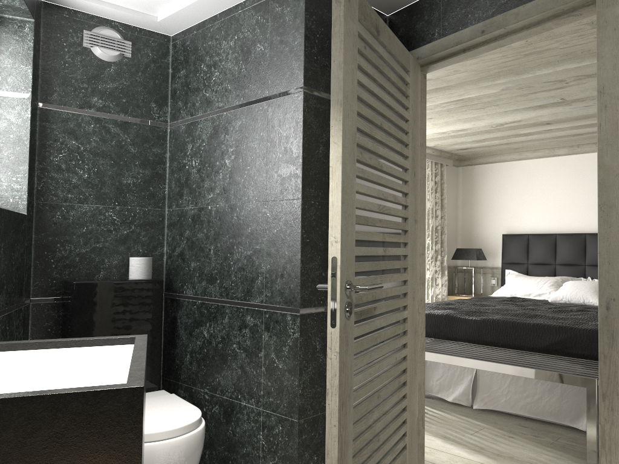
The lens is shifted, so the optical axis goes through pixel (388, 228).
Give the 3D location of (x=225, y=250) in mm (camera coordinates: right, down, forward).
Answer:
(-942, 129, 3054)

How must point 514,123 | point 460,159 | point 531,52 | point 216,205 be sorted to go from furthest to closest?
point 460,159
point 514,123
point 531,52
point 216,205

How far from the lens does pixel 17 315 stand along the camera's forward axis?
271 centimetres

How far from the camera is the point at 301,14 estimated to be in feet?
8.89

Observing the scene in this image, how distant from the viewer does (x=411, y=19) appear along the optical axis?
120 inches

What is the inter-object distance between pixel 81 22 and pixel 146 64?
0.41 metres

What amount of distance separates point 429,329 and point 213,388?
2371mm

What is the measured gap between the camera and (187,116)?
3381 mm

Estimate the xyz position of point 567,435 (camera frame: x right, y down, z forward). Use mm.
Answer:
(1335, 1556, 3953)

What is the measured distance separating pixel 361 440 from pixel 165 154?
2.35 meters

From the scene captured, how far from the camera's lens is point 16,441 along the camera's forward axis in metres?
1.12

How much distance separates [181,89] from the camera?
3.44m

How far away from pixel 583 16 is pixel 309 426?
234 centimetres

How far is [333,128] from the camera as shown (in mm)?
2024

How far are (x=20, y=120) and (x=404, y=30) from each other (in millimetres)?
2171

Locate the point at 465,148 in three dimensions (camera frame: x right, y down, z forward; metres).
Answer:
(1.06, -1.10, 7.27)

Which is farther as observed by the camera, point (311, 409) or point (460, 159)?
point (460, 159)

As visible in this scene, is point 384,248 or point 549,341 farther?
point 549,341

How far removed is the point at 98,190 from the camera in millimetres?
3235

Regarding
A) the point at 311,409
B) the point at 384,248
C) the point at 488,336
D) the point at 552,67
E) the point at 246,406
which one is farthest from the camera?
the point at 488,336

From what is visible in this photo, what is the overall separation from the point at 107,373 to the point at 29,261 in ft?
4.99

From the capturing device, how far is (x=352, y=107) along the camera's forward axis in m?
2.11

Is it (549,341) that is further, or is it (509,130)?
(509,130)
